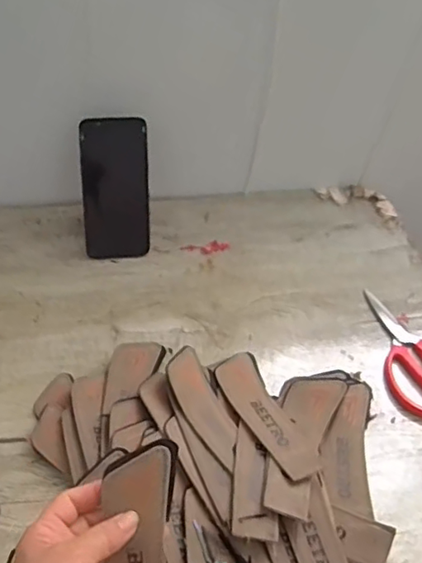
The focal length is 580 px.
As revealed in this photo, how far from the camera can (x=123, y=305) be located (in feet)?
2.314

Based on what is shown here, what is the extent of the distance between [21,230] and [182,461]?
1.354 ft

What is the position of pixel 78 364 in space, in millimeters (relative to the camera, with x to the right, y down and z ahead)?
(-148, 93, 626)

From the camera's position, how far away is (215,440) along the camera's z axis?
547 mm

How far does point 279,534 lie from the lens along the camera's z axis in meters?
0.495

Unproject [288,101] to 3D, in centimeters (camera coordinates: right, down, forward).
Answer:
(9.6, -23.0, 81.2)

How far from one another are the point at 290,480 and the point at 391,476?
11.4 centimetres

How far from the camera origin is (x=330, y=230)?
2.801 feet

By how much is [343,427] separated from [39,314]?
14.24 inches

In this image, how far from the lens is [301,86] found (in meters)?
0.802

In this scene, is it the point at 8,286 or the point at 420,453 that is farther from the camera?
the point at 8,286

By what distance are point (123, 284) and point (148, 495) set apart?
1.245ft

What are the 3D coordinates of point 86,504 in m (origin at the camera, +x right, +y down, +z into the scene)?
(-0.089, 0.161, 0.397)

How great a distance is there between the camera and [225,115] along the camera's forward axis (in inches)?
31.90

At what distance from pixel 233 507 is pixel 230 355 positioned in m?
0.197

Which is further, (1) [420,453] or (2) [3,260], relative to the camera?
(2) [3,260]

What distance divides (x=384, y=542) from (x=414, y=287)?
37.5cm

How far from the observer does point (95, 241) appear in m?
0.754

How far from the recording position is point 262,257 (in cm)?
79.8

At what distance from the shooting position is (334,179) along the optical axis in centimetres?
91.7

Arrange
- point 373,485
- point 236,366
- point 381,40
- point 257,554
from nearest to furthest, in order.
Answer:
point 257,554
point 373,485
point 236,366
point 381,40

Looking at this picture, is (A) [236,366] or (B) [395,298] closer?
(A) [236,366]

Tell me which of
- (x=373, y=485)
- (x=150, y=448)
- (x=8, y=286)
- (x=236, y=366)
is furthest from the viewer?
(x=8, y=286)
